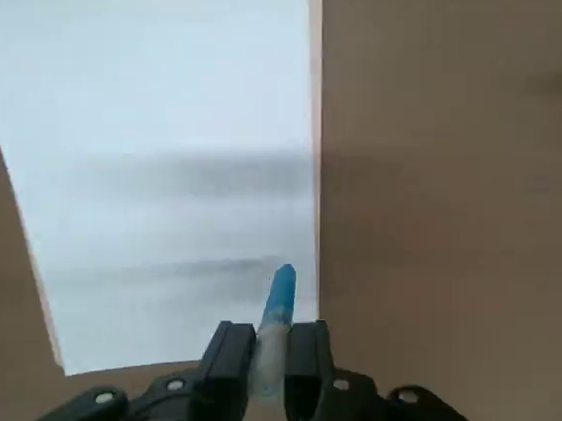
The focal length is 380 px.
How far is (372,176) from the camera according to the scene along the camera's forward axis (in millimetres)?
294

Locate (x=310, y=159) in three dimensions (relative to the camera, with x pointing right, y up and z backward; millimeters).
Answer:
(22, 38, -285)

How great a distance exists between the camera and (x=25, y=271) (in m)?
0.299

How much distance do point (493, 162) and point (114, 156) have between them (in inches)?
11.30

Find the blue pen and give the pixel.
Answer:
(274, 311)

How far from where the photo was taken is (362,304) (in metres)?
0.327

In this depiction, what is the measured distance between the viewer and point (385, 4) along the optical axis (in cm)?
25.9

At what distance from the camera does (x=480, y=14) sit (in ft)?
0.867

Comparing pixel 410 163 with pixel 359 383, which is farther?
pixel 410 163

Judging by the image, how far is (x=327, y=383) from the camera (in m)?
0.100

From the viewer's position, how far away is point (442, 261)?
32.0 cm

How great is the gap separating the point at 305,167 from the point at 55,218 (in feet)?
0.615

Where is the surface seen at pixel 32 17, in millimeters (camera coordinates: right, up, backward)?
(-155, 121, -247)

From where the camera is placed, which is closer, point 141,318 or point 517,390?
point 141,318

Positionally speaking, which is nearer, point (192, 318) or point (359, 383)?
point (359, 383)

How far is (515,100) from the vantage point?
0.283 m

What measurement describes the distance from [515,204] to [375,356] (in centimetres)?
18.0

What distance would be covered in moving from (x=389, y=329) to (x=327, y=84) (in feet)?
0.712
